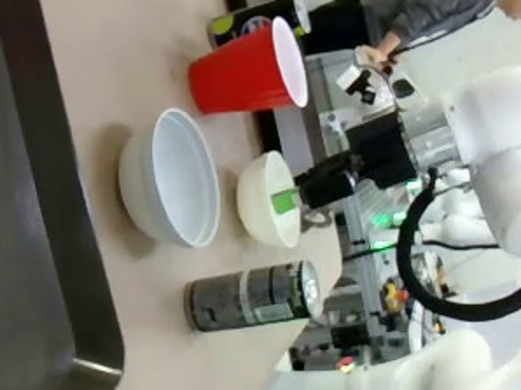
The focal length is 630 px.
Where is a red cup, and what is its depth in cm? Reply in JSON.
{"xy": [256, 74], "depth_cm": 57.9}
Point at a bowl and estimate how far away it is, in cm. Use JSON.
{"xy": [193, 205], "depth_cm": 54.2}
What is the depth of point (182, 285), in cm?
55.5
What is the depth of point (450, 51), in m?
3.719
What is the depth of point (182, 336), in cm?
53.9
